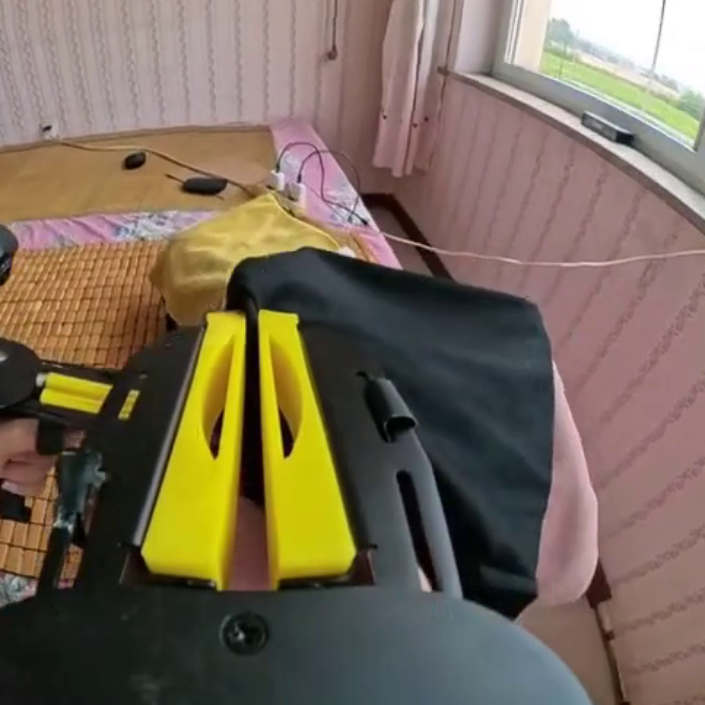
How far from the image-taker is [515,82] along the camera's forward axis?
170.5 cm

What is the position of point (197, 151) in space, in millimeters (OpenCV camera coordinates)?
(-665, -907, 1592)

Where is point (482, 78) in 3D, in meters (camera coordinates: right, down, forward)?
(0.710, -1.293, 1.712)

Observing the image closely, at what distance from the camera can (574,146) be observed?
1.29 m

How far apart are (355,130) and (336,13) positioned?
0.70 meters

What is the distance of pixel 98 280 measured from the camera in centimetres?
92.3

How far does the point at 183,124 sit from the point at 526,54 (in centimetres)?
187.0

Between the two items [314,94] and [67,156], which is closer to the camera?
[67,156]

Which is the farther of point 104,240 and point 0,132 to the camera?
point 0,132

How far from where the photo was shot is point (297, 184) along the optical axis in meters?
1.31

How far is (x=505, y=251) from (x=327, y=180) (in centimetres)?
89.4

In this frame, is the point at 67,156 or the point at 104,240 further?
the point at 67,156

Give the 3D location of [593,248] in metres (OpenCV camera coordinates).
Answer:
(0.885, -0.340, 1.347)

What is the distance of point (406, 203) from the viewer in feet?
8.53

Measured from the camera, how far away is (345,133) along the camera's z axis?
2235mm

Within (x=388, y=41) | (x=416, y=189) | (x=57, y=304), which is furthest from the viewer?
(x=416, y=189)

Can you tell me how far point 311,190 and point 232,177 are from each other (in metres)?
0.32

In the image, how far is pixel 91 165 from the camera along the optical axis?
1.39 metres

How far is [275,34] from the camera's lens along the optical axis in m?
1.69

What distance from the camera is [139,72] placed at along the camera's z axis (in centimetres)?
158.0

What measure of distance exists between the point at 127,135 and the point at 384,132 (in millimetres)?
1421

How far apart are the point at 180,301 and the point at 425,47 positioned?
1.90 meters

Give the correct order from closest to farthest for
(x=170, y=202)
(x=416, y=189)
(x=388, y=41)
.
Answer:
(x=170, y=202)
(x=388, y=41)
(x=416, y=189)
